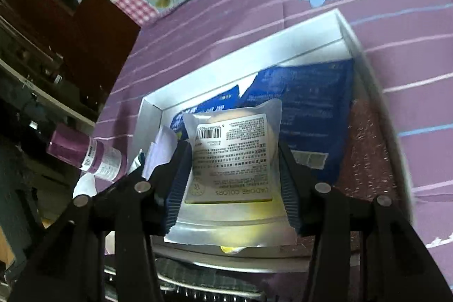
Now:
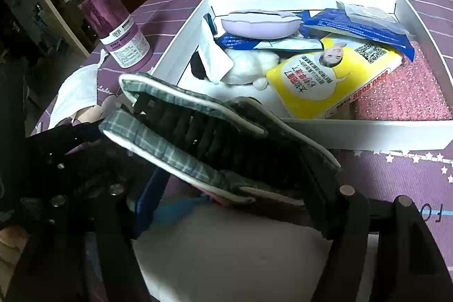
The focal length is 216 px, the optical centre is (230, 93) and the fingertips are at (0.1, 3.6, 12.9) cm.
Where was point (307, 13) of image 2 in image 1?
[236, 90]
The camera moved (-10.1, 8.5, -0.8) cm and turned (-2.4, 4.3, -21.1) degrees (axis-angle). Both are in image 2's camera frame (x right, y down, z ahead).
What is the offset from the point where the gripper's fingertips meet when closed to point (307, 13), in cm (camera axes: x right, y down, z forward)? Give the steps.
Same point in image 1: (236, 90)
Lens distortion: too large to triangulate
Depth by eye ≈ 25.0 cm
Right of the camera ≈ 9.8 cm
Down from the camera ≈ -10.2 cm
From the fingertips = (right, down, depth) - fingertips = (9.8, -10.2, 25.0) - (0.1, 3.6, 12.9) = (9.7, -13.8, 12.1) cm
Between the fingers? no
